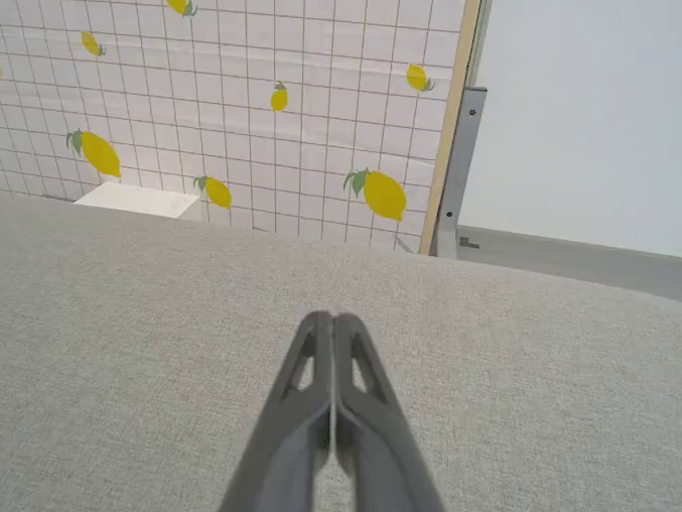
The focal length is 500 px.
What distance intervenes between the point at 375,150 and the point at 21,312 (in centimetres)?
61.9

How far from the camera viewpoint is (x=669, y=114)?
877 millimetres

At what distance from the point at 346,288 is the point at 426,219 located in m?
0.520

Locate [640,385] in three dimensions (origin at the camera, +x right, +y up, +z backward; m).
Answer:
(0.195, -0.085, -0.329)

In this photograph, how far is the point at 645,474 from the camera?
269 millimetres

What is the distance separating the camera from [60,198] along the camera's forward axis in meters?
1.009

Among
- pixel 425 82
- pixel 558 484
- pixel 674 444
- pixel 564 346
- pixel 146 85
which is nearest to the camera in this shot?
pixel 558 484

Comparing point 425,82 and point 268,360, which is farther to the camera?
point 425,82

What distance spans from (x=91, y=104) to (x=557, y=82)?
82.7 centimetres

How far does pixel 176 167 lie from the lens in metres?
0.924

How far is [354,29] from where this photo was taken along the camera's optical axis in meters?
0.747

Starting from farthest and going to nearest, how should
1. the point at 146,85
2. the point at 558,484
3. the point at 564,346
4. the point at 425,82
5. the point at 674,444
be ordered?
the point at 146,85, the point at 425,82, the point at 564,346, the point at 674,444, the point at 558,484

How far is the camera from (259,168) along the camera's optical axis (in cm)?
88.9

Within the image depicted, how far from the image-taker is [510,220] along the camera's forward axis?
1029 millimetres

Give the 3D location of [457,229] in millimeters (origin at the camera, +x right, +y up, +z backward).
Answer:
(242, 55, -1056)

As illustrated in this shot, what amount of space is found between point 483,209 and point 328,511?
0.881 meters

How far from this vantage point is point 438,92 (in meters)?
0.765

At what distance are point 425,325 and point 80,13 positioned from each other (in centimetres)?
81.3

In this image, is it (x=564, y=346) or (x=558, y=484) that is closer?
(x=558, y=484)

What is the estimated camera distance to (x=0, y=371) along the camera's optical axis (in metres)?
0.270

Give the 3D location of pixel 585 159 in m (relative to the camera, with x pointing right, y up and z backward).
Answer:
(0.447, 0.176, -0.942)

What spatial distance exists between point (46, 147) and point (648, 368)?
1046mm

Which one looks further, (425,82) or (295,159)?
(295,159)
